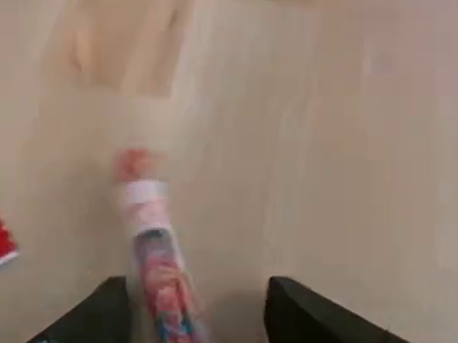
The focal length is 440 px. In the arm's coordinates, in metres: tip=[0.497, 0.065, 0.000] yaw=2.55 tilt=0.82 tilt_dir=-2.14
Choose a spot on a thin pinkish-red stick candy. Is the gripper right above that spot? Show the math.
Thin pinkish-red stick candy: pixel (169, 304)
Spot straight below the gripper: (210, 304)
Gap right in the picture ~ -0.010 m
Gap up in the picture ~ -0.001 m
Picture right, in the arm's axes = (cos(yaw), sin(yaw)) = (cos(2.55), sin(2.55)) = (-0.830, 0.558)
Picture up, in the arm's axes = (-sin(yaw), cos(yaw)) = (-0.558, -0.830)
Move = gap right * picture right + gap up * picture up = -0.010 * (-0.830, 0.558) + (-0.001) * (-0.558, -0.830) = (0.009, -0.005) m
Goal = tip + move = (0.497, 0.065) + (0.009, -0.005) = (0.506, 0.060) m
Distance to move = sqrt(0.009**2 + (-0.005)**2) = 0.010 m
Lined up (within 0.02 m)? 0.010 < 0.02, so yes
